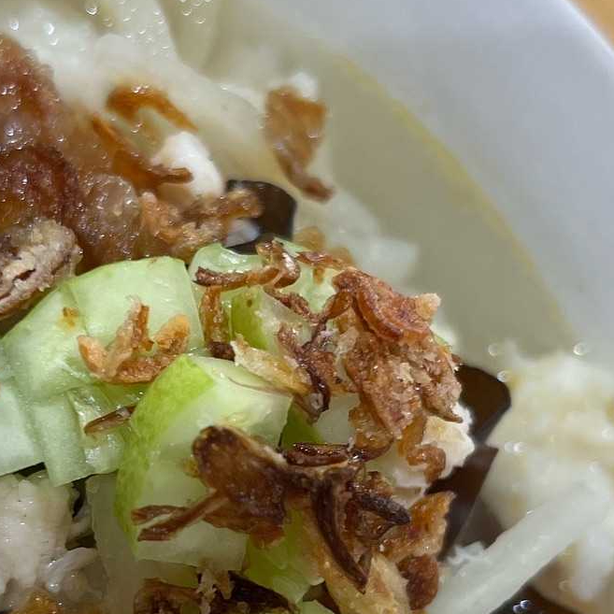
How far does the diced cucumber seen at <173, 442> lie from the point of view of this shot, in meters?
approximately 0.151 m

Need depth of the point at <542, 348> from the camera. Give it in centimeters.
approximately 20.2 cm

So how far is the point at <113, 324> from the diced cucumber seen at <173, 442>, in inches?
approximately 0.6 in

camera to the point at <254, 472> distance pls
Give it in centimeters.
approximately 14.8 cm

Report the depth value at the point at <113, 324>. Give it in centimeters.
approximately 16.0 cm

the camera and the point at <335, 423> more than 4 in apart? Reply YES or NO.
YES

